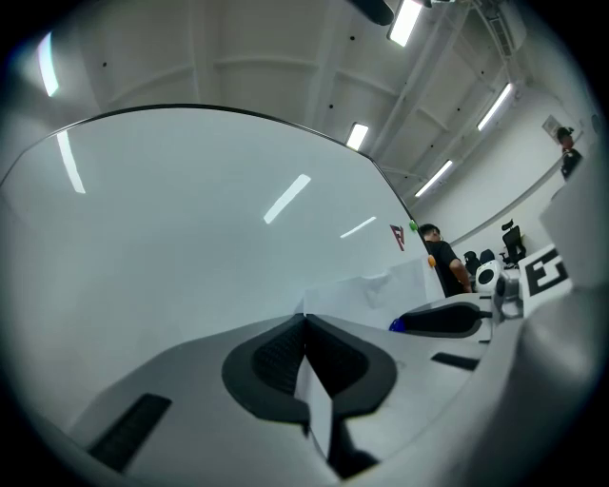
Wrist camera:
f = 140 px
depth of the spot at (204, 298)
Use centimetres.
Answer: Somewhere near 8.4cm.
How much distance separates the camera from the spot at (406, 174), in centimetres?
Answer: It's roughly 298.0cm from the lens.
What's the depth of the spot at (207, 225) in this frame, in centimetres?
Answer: 10.8cm from the camera.
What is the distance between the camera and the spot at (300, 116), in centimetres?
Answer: Depth: 189.5cm.
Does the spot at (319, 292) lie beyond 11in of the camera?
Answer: no
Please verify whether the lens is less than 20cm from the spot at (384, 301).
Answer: yes
